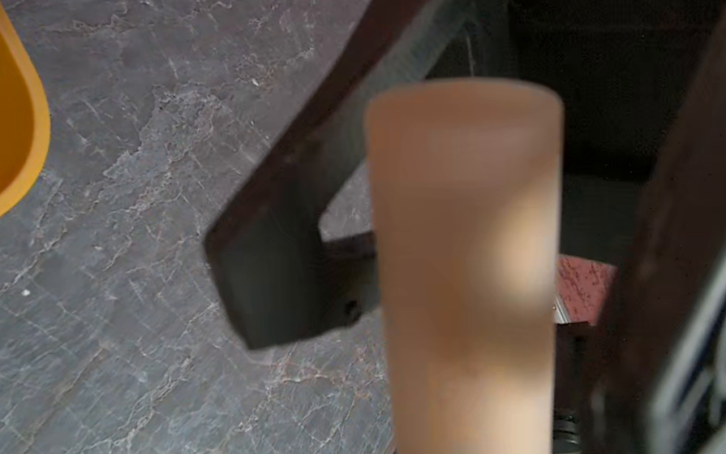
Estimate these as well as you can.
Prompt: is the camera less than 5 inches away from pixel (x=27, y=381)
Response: No.

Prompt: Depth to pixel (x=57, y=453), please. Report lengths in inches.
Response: 11.2 inches.

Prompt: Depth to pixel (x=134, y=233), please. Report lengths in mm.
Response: 338 millimetres.

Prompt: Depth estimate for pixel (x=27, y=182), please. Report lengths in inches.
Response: 9.4 inches.

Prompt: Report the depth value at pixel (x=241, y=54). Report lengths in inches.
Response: 17.0 inches.

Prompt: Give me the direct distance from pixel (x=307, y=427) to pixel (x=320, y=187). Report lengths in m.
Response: 0.340 metres.

